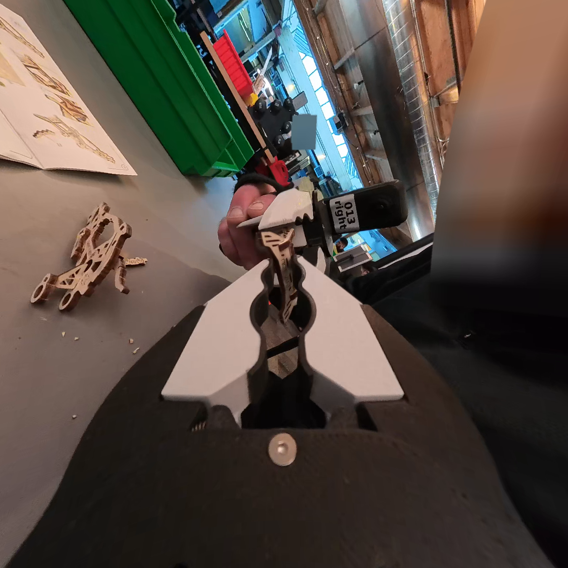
If I'm looking through this camera, how far away is the point at (x=397, y=82)? Reply in plain English. Answer: About 3.388 m from the camera.
What's the front-to-back distance from the open booklet at (x=46, y=107) to the point at (x=141, y=34), relative to the camera? Reply in plain English. Answer: Around 0.121 m, I think.
Could you estimate how far the point at (x=235, y=187) is from the camera? Reply in plain English. Answer: The point at (x=235, y=187) sits about 0.224 m away.
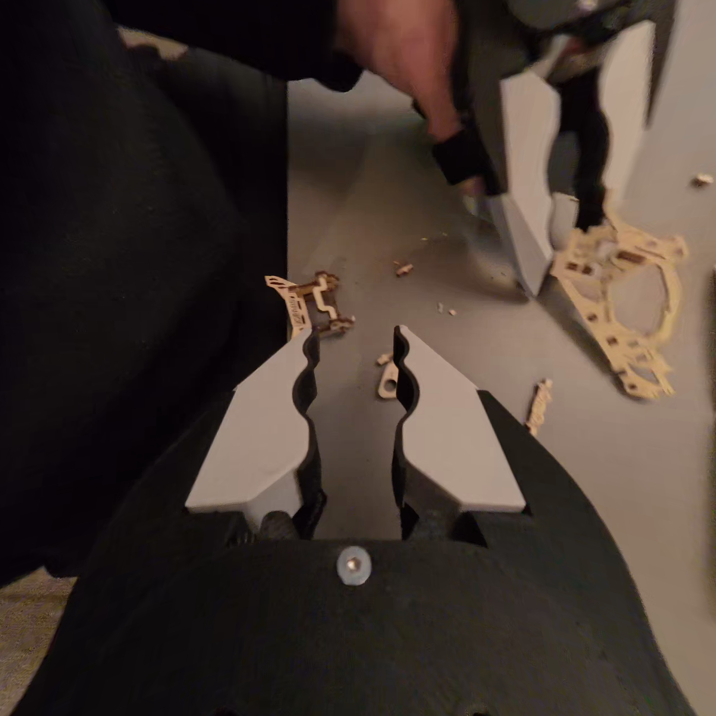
If I'm looking through this camera, how far away is the point at (x=269, y=415)? Reply in plain English. Answer: About 0.083 m from the camera.
What's the front-to-back distance from the point at (x=489, y=154) to the point at (x=592, y=187), relative to the camera? Reply in plain English. Answer: Around 0.021 m, I think.
Could you estimate how far the point at (x=177, y=22) is from the camera? Reply in plain English. Answer: The point at (x=177, y=22) sits about 0.165 m away.
